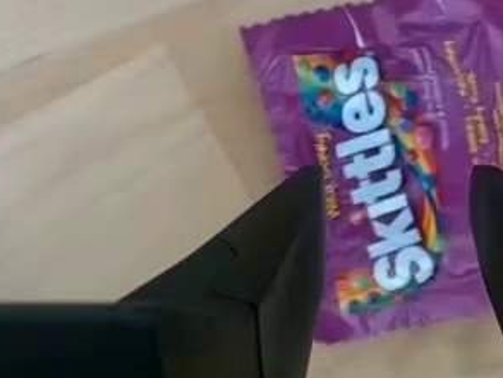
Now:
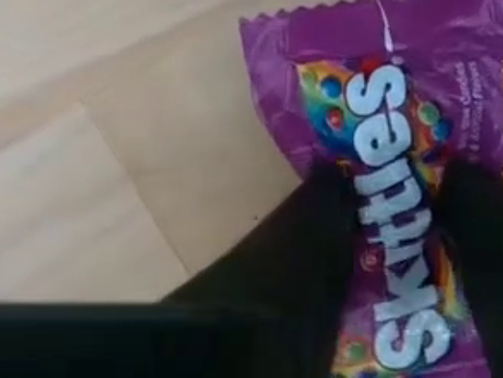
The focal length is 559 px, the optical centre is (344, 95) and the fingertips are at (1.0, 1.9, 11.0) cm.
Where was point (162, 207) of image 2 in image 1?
[225, 129]
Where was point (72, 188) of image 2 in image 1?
[152, 112]
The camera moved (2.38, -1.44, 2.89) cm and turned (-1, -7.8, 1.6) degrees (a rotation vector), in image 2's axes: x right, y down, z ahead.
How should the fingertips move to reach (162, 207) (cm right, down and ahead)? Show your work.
Same point in image 1: (225, 129)
Lens distortion: small
Without the rotation = (225, 129) rotated by (1, 7.8, -1.6) degrees = (304, 121)
Shift in x = 304 - 162 = 142 px
Pixels from centre = 304 - 344 = -40 px
Depth = (focal length × move right - pixels from centre × move ahead) / shift = (559 × 2.38 - (-40) × 2.89) / 142 = (1330.42 - (-115.6)) / 142 = 1446.02 / 142 = 10.2 cm
Right of the camera = (x - centre x) × depth / focal length = (162 - 344) × 10.2 / 559 = -3.3 cm
Down from the camera = (y - centre y) × depth / focal length = (207 - 95) × 10.2 / 559 = 2.0 cm
Offset = (right, down, depth) - fingertips = (-3.3, 2.0, 10.2) - (1.0, 1.9, 11.0) = (-4.3, 0.1, -0.8) cm
Between the fingers? maybe
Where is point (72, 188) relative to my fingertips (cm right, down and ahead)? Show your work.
Same point in image 1: (152, 112)
Lens distortion: small
Without the rotation = (152, 112) rotated by (1, 7.8, -1.6) degrees = (234, 106)
Shift in x = 234 - 72 = 162 px
Pixels from centre = 234 - 344 = -110 px
Depth = (focal length × move right - pixels from centre × move ahead) / shift = (559 × 2.38 - (-110) × 2.89) / 162 = (1330.42 - (-317.9)) / 162 = 1648.32 / 162 = 10.2 cm
Right of the camera = (x - centre x) × depth / focal length = (72 - 344) × 10.2 / 559 = -5.0 cm
Down from the camera = (y - centre y) × depth / focal length = (188 - 95) × 10.2 / 559 = 1.7 cm
Offset = (right, down, depth) - fingertips = (-5.0, 1.7, 10.2) - (1.0, 1.9, 11.0) = (-6.0, -0.2, -0.8) cm
Between the fingers? no
